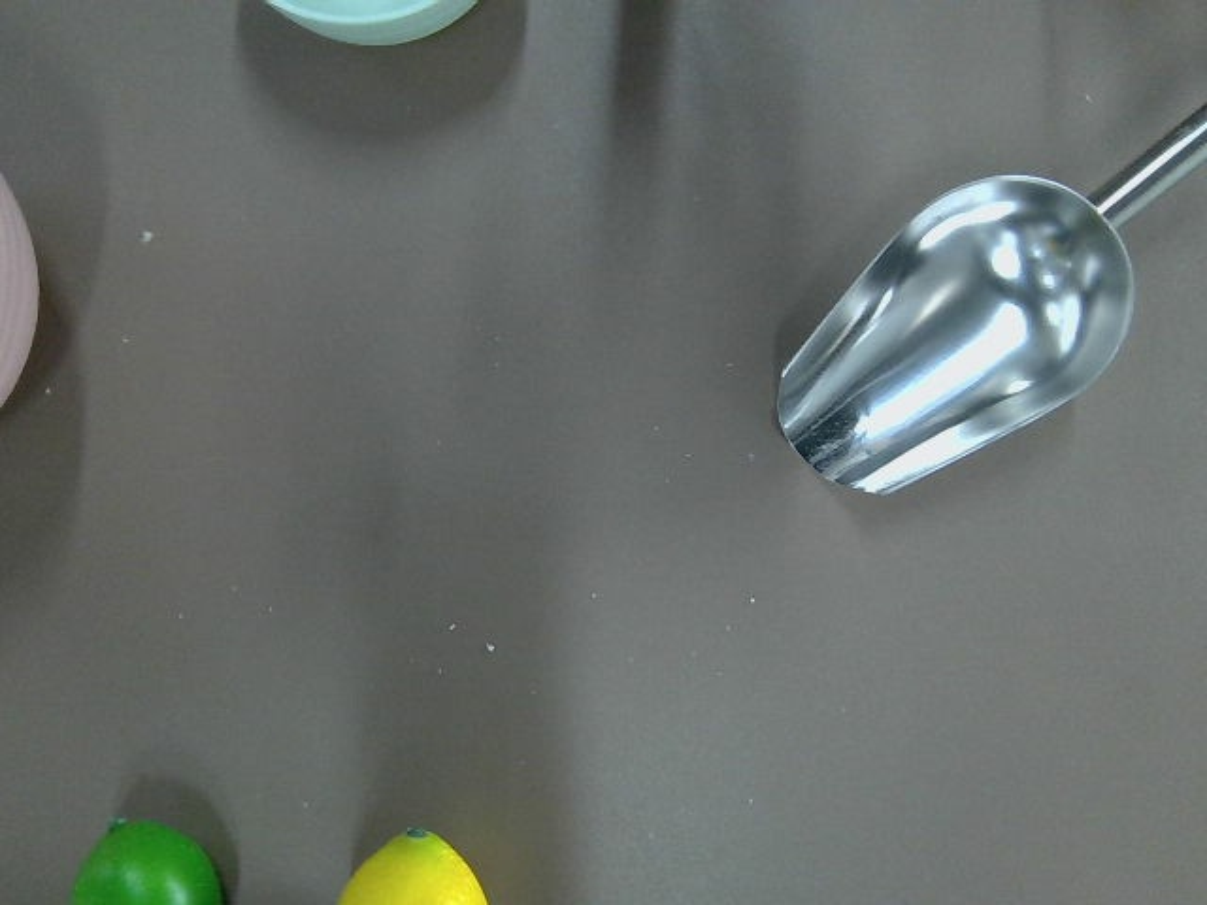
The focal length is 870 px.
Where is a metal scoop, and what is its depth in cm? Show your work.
Pixel: (991, 312)
Edges: (954, 191), (1064, 400)
Size in the image = sqrt((1064 - 954)^2 + (400 - 191)^2) = 236 px
True size: about 9.7 cm
Distance = focal length * true size / size in the image = 870 * 9.7 / 236 = 35.8 cm
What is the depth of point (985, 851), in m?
0.380
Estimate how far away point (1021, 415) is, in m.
0.363
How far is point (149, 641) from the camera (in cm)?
39.4
